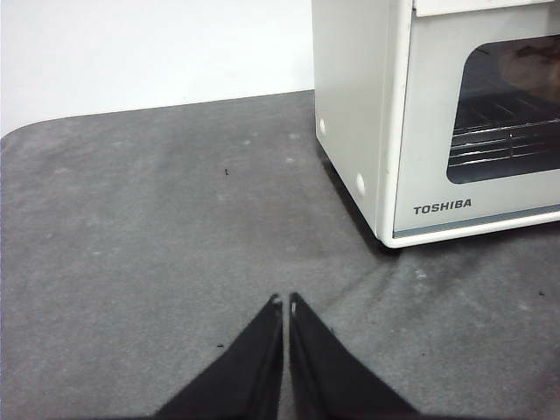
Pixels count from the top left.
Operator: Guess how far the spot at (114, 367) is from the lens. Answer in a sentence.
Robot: The camera is separated from the spot at (114, 367) by 249 millimeters.
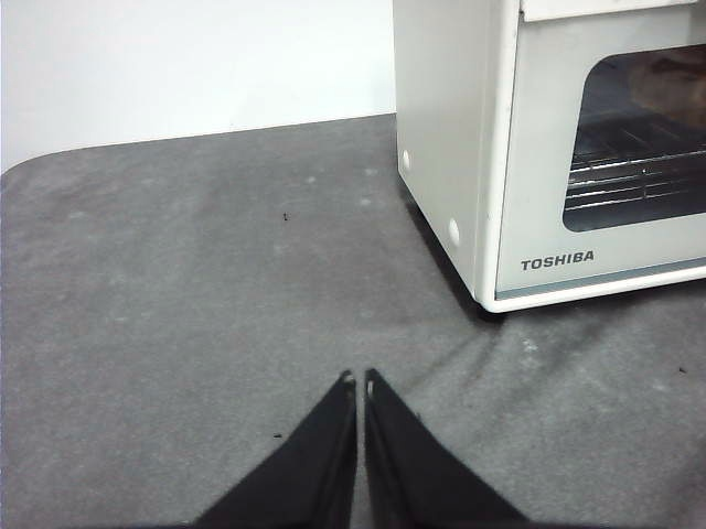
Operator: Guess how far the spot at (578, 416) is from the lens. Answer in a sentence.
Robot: The camera is separated from the spot at (578, 416) by 252 millimeters.
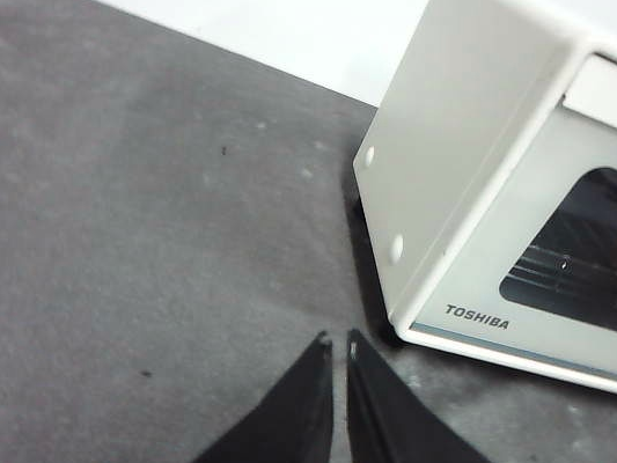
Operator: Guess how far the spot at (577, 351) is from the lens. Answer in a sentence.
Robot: The camera is separated from the spot at (577, 351) by 313 millimeters.
